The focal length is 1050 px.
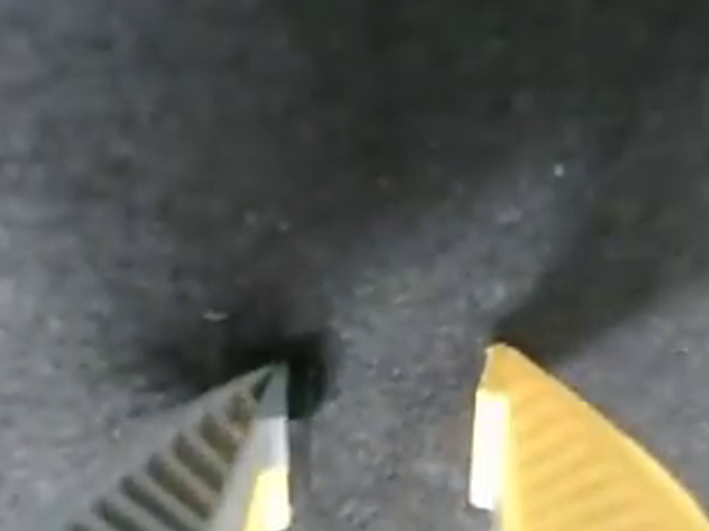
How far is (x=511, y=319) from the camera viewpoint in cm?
14.0

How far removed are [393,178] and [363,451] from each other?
62mm

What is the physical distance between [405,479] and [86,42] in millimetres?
104

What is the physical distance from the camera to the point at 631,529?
100mm

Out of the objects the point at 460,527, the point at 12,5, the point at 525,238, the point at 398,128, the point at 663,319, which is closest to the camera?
the point at 12,5

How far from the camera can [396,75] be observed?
0.099 meters

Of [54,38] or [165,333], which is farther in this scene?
[165,333]

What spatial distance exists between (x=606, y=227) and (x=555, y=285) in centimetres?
1.2

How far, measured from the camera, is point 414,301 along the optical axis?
0.131 metres

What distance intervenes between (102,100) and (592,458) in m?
0.061

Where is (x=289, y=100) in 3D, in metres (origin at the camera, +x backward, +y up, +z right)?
(-0.098, 0.016, -0.006)

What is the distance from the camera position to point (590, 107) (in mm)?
109

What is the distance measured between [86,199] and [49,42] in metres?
0.020

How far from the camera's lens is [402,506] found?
180 mm

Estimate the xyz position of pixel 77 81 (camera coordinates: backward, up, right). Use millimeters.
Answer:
(-91, 16, -24)

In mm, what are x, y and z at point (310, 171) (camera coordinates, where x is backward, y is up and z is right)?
(-107, 10, -5)

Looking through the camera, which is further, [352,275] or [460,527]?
[460,527]

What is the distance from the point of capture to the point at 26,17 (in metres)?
0.084

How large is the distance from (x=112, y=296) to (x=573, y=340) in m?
0.067

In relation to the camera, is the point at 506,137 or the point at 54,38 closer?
the point at 54,38

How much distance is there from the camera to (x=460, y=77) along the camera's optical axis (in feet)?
0.332

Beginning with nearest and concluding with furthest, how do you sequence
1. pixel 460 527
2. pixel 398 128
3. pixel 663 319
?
1. pixel 398 128
2. pixel 663 319
3. pixel 460 527

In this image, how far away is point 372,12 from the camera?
3.63 inches
